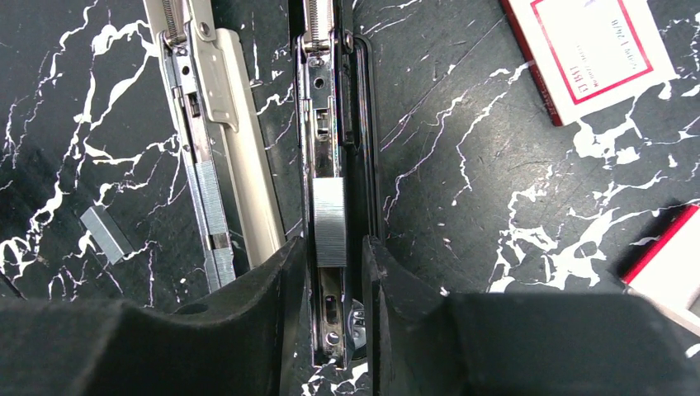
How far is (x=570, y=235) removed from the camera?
15.2cm

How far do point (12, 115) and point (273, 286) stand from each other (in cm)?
25.2

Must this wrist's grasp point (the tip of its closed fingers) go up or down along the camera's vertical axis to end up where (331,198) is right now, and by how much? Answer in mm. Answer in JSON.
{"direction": "up", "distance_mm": 19}

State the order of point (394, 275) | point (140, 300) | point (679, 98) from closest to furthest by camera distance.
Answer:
point (394, 275)
point (679, 98)
point (140, 300)

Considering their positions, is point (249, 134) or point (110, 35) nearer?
point (249, 134)

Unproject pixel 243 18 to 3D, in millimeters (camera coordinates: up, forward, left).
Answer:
(91, 177, 53)

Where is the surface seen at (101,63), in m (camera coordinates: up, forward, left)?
(0.080, 0.203, 0.143)

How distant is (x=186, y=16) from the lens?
0.513 feet

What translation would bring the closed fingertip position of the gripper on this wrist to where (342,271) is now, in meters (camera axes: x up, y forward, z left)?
(-0.012, 0.003, -0.005)

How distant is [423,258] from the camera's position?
0.17 m

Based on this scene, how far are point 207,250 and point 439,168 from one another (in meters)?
0.11

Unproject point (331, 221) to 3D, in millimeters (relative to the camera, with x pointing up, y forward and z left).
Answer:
(-8, 148, 8)

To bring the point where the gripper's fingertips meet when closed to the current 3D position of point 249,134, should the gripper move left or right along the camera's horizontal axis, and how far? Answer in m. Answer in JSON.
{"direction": "left", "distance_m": 0.042}

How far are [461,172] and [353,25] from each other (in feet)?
0.27

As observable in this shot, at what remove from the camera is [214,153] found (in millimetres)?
162

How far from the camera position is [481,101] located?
15.4cm

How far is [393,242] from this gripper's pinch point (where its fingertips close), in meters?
0.04

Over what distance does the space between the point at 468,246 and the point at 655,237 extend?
0.07 m

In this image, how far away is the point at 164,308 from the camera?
0.22m

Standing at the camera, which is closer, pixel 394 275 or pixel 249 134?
pixel 394 275

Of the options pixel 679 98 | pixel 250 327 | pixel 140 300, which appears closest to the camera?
pixel 250 327

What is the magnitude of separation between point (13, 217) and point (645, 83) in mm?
358

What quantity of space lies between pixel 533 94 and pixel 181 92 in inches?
6.07

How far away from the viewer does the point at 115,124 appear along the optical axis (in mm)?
207

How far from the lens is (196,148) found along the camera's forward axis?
0.532 feet

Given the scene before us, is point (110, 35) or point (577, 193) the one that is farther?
point (110, 35)

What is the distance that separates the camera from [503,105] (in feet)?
0.50
